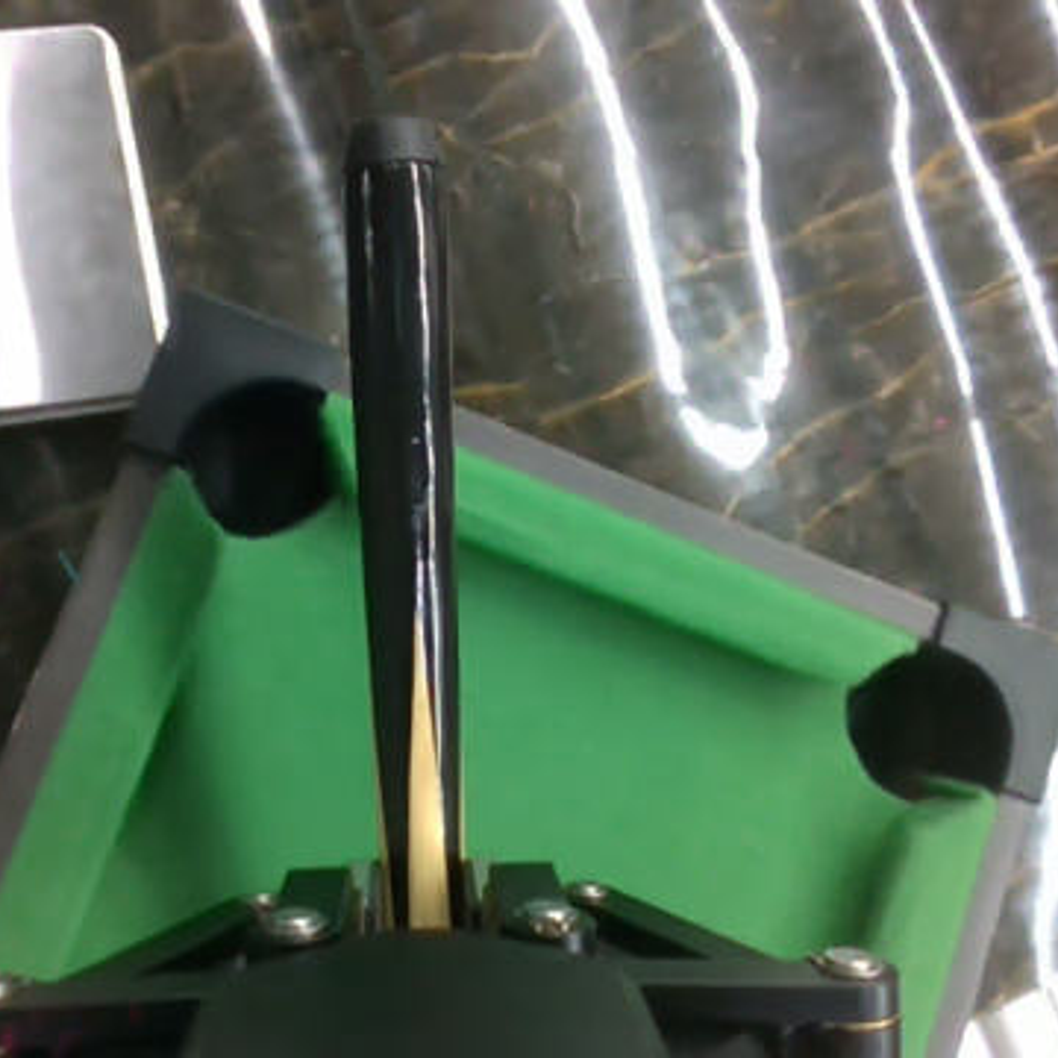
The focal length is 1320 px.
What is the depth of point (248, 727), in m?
0.300
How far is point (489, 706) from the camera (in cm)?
31.2
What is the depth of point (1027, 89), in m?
0.418
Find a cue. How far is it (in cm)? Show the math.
Position in the image: (392, 180)
Edge pixels: (363, 524), (451, 522)
Size in the image = √((451 - 363)² + (524 - 522)²) = 88 px
Physical size ≈ 1.0 cm
Distance = focal length · physical size / size in the image = 1320 · 1.0 / 88 = 15.0 cm
